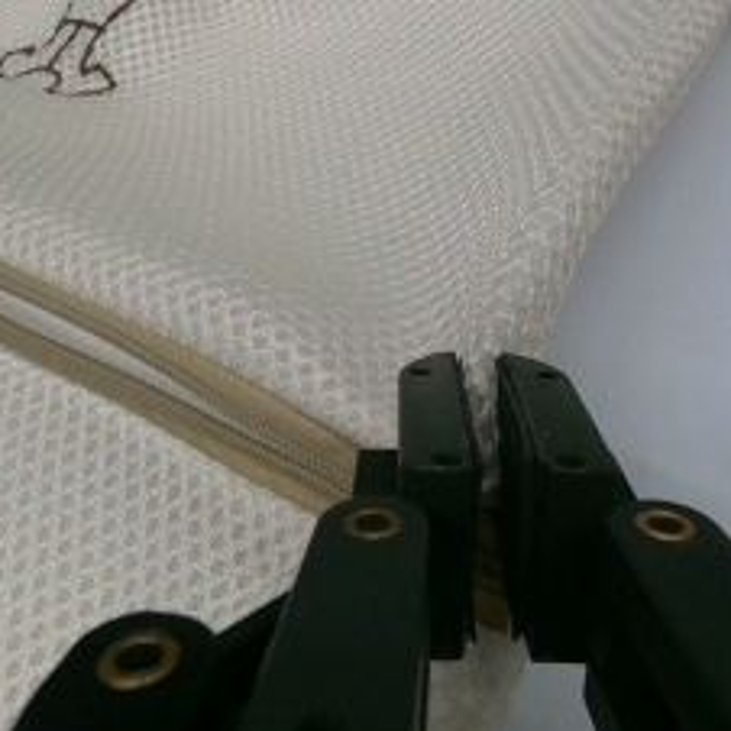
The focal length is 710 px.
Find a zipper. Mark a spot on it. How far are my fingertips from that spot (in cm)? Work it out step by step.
Where the fingertips would meet: pixel (471, 428), depth ≈ 11.2 cm
Zipper: pixel (111, 354), depth ≈ 14.8 cm
Forward = object depth − fingertip depth = 14.8 − 11.2 = 3.6 cm
Right of the fingertips ≈ -7.3 cm
Down from the fingertips ≈ -1.4 cm
Total distance = √(forward² + right² + down²) = √(3.6² + (-7.3)² + (-1.4)²) = 8.3 cm
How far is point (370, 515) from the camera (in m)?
0.074
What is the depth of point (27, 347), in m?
0.155
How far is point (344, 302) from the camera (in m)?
0.160
